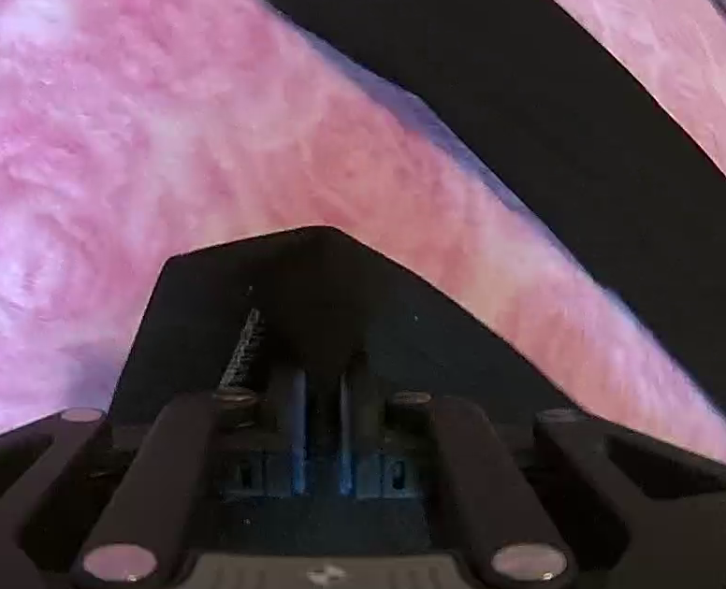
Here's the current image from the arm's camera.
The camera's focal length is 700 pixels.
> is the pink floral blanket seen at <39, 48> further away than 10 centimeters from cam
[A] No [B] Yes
B
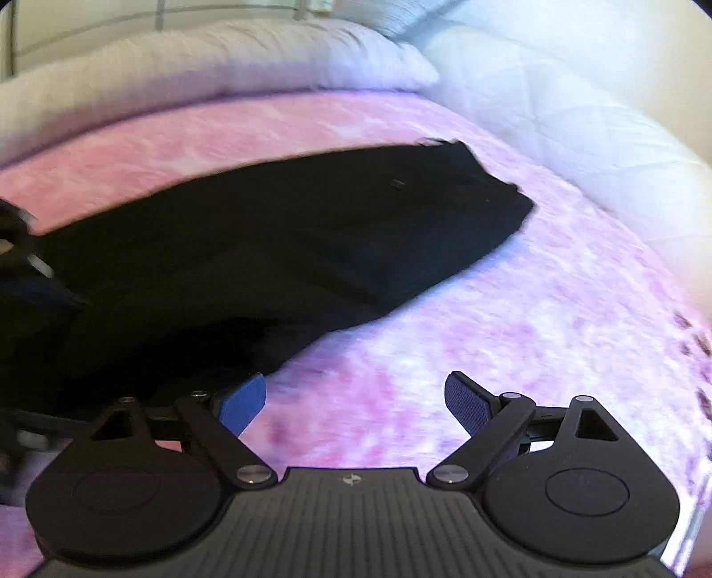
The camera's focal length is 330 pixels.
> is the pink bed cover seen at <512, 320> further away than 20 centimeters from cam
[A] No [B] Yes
B
